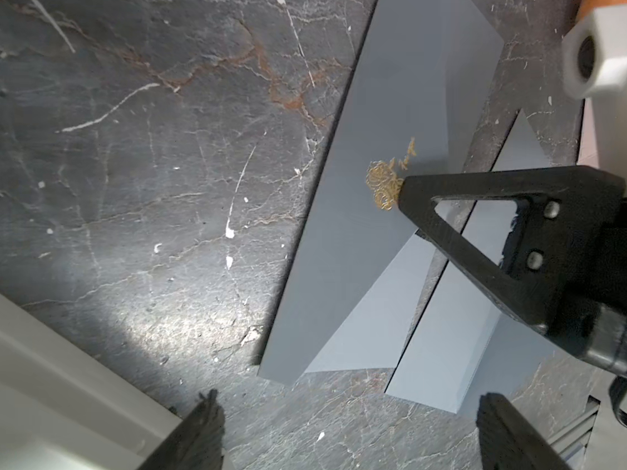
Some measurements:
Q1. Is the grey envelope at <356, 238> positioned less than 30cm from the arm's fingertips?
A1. yes

